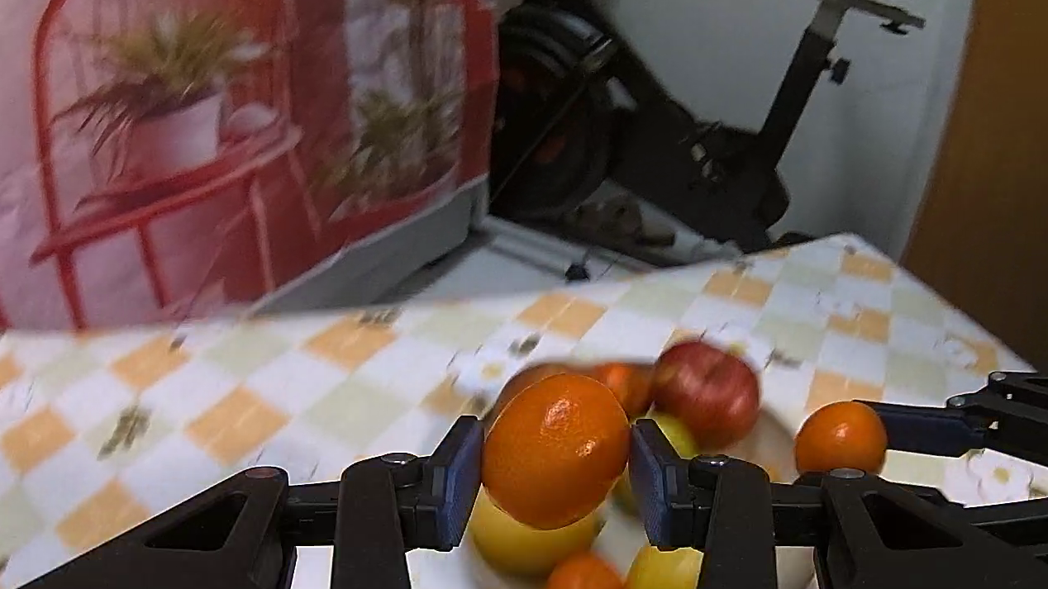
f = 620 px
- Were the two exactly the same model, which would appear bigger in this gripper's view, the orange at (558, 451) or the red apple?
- the orange
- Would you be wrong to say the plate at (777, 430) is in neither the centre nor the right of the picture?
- yes
